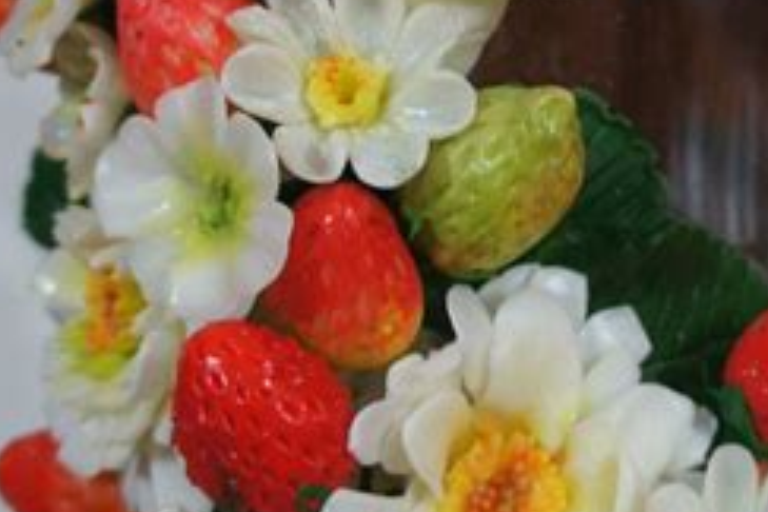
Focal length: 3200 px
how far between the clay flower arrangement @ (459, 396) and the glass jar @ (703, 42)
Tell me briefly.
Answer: About 6.9 cm apart.
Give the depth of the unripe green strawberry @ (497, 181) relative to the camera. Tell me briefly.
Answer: Approximately 37.2 cm.
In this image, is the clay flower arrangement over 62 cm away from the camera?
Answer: No
